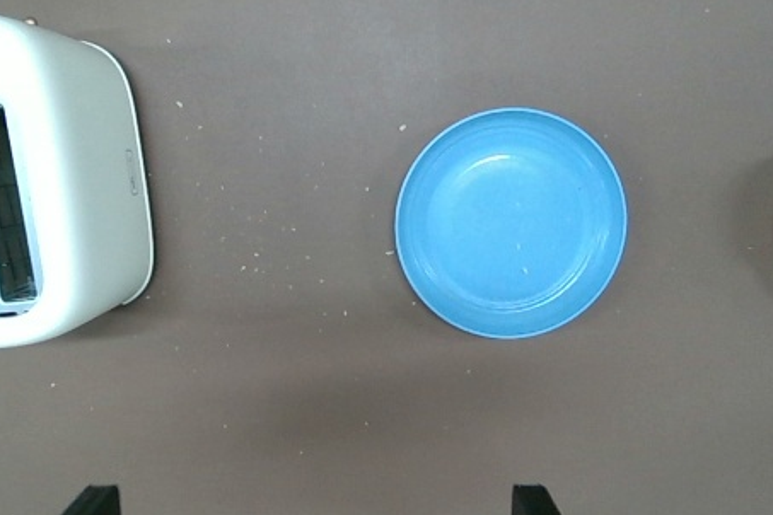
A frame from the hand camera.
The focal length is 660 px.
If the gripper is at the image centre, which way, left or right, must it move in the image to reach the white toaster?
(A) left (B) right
A
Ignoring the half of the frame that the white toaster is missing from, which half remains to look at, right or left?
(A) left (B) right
A
